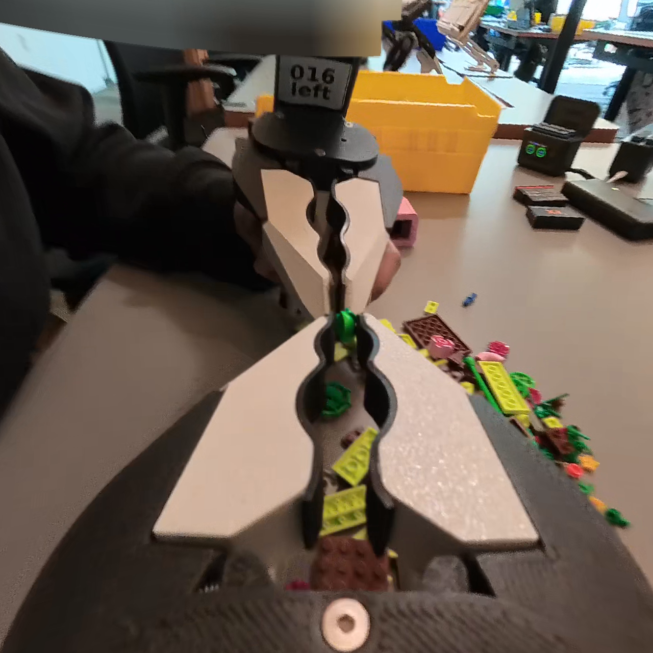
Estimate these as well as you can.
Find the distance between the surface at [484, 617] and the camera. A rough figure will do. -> 5 centimetres
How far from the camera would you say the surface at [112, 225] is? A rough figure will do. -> 36 centimetres
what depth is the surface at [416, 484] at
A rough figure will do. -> 7 centimetres
